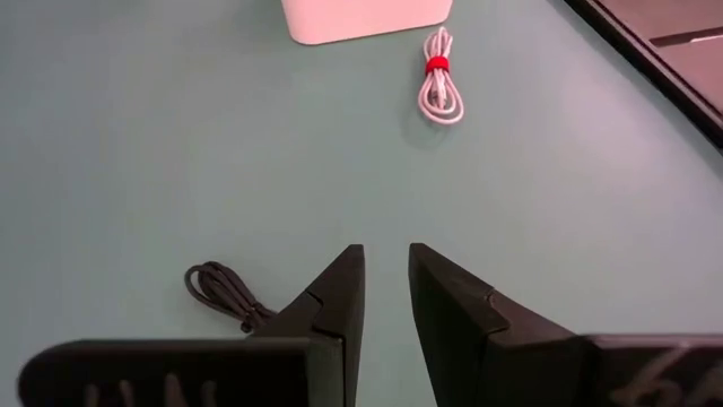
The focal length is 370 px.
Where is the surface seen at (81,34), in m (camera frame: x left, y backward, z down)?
(0.302, -0.397, -0.181)

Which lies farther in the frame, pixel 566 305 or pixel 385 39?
pixel 385 39

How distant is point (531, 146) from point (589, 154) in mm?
47

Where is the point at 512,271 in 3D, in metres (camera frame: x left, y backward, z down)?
(-0.104, -0.247, 0.048)

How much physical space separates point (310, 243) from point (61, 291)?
0.542 feet

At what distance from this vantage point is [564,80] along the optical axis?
0.352m

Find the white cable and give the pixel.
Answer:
(441,96)

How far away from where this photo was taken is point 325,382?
4.1 cm

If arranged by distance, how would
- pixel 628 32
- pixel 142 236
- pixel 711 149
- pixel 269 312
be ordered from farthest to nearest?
pixel 628 32
pixel 711 149
pixel 142 236
pixel 269 312

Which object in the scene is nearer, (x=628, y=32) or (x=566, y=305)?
(x=566, y=305)

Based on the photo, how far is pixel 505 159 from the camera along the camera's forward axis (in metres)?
0.299

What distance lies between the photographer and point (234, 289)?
22.9 centimetres

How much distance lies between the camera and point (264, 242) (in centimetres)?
25.9

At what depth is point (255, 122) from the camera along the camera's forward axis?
12.68 inches

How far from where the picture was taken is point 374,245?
258mm

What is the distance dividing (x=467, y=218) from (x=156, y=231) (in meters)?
0.225

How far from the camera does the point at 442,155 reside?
30.2cm

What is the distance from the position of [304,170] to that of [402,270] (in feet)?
0.367
